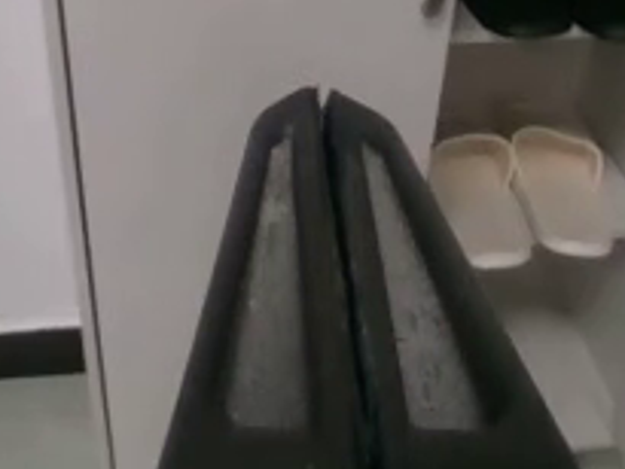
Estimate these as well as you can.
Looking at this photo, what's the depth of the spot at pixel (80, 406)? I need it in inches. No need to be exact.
46 in, roughly.
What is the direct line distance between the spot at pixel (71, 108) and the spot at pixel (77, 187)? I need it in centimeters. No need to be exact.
Estimated: 7 cm.
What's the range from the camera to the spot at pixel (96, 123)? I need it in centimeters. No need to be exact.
About 64 cm.
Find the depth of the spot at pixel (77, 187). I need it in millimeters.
Roughly 665 mm from the viewpoint.
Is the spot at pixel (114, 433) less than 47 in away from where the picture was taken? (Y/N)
Y.
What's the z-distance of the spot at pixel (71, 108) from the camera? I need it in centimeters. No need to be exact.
About 62 cm from the camera.
